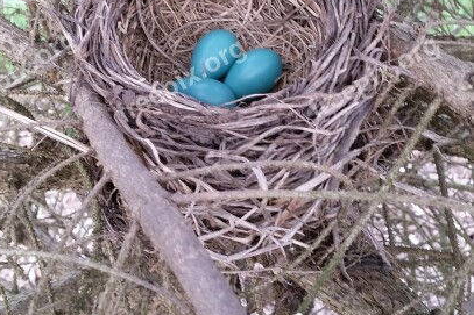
I wonder if the surface at (260, 66) is further away from the camera than the surface at (218, 126). Answer yes or no. yes
How far do you reckon the blue egg at (204, 91) is from the surface at (91, 114)? Roughly 9.8 cm in a straight line.
How far apart are the surface at (218, 126) and the surface at (260, 66) in real space, point to point? 7.1 cm or so.
How far into the scene is the blue egg at (204, 91), counting from the camera? Somewhere near 42.4 cm.
What is the distance between the camera and the surface at (91, 114)? The depth is 33.3 cm.
How far does the camera sit from the surface at (232, 220)? 34.6 cm from the camera.
